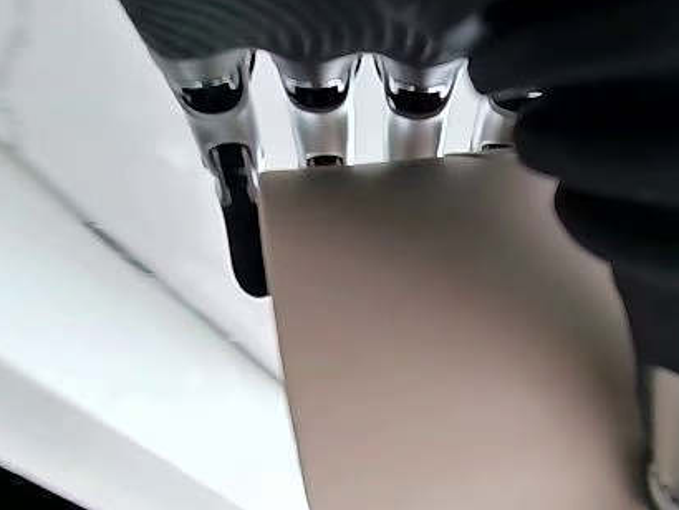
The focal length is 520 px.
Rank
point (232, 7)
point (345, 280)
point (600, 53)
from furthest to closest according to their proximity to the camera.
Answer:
point (345, 280) → point (232, 7) → point (600, 53)

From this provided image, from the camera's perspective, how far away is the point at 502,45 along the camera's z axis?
0.062 m

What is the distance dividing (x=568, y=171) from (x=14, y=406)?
0.935ft

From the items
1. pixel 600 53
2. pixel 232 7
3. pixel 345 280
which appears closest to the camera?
pixel 600 53

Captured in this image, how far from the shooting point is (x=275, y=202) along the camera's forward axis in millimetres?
106

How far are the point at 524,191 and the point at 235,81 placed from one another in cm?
6.2

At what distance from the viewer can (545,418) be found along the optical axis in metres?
0.086

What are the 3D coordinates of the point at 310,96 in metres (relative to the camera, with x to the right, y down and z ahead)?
(-0.006, -0.035, 0.123)

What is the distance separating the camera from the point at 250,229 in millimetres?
136

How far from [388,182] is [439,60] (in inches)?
1.29

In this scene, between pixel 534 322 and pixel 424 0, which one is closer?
pixel 424 0

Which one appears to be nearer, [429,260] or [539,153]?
[539,153]

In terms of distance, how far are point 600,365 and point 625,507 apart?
28 mm

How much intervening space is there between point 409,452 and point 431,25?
6.4 centimetres

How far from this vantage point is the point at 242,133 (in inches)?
4.99

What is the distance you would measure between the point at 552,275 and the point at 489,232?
1.5 centimetres

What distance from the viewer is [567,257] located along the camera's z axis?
3.81 inches

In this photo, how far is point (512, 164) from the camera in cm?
11.2

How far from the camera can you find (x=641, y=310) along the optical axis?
67mm

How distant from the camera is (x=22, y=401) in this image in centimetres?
26.6

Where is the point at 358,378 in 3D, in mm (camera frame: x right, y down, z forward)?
(3, 21, 87)

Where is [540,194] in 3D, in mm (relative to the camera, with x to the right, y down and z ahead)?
(42, -13, 106)
